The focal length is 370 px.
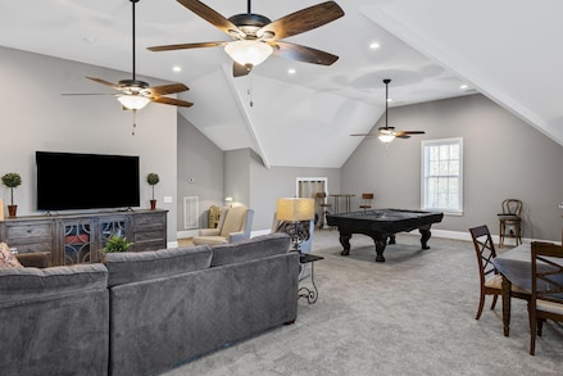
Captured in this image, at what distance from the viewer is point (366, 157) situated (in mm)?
10376

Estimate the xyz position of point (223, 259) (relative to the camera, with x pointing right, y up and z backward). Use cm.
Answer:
(-48, -58, -296)

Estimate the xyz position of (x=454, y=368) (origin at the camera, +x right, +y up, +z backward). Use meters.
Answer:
(1.28, -1.34, -2.80)

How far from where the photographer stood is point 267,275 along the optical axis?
3.24 meters

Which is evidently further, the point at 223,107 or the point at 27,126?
the point at 223,107

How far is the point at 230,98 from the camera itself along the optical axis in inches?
284

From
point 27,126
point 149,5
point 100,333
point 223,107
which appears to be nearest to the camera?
point 100,333

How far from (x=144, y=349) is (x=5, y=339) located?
2.70ft

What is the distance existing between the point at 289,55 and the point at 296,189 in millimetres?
7034

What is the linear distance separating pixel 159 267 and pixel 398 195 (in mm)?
8136

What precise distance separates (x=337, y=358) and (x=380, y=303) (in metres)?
1.47

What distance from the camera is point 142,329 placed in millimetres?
2465

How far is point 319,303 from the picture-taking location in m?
4.15

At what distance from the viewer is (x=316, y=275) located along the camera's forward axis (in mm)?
5359

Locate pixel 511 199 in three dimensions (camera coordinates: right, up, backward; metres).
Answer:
(4.82, -0.24, -7.95)

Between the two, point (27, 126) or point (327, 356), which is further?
point (27, 126)

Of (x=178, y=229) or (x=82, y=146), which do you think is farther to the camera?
(x=178, y=229)

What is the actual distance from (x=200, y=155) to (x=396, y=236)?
16.9 feet

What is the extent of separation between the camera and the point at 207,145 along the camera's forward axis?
9138 millimetres

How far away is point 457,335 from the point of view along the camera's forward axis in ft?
11.1

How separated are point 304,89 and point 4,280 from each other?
647 centimetres

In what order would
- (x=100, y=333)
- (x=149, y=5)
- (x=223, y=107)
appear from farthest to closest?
(x=223, y=107)
(x=149, y=5)
(x=100, y=333)

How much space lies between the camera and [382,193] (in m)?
10.0
